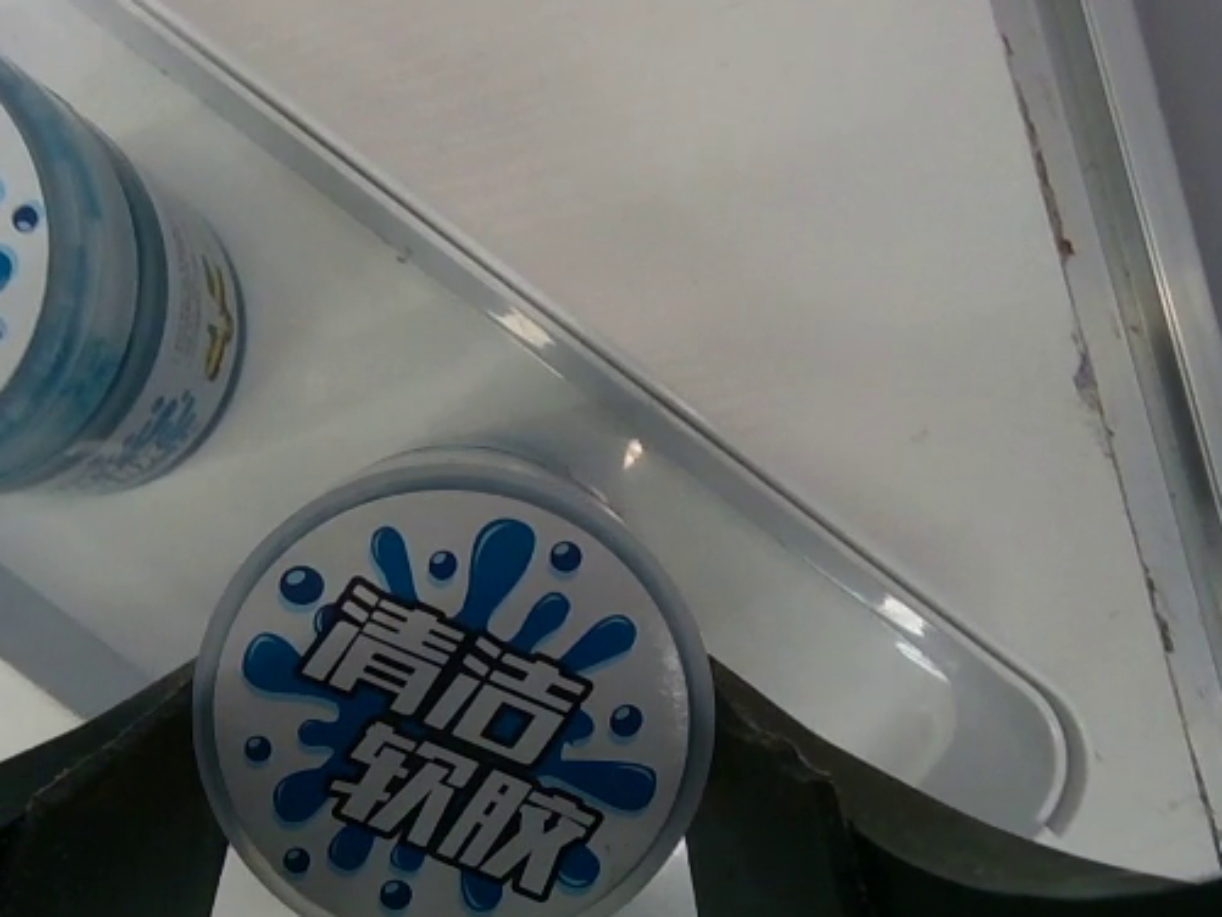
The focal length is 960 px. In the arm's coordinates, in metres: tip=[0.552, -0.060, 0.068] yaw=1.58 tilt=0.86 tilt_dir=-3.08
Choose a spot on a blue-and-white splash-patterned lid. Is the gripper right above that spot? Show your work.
Blue-and-white splash-patterned lid: pixel (457, 688)
Spot straight below the gripper: (462, 674)
Offset right in the picture ~ 0.003 m
Offset up in the picture ~ 0.004 m
Picture right, in the arm's axes = (cos(yaw), sin(yaw)) = (cos(1.58), sin(1.58)) = (-0.009, 1.000)
Picture up, in the arm's axes = (-sin(yaw), cos(yaw)) = (-1.000, -0.009)
Move = offset right * picture right + offset up * picture up = 0.003 * (-0.009, 1.000) + 0.004 * (-1.000, -0.009) = (-0.004, 0.003) m
New position = tip + move = (0.552, -0.060) + (-0.004, 0.003) = (0.548, -0.057) m
Length of the move = sqrt((-0.004)**2 + 0.003**2) = 0.005 m
Lined up (within 0.02 m)? 0.005 < 0.02, so yes
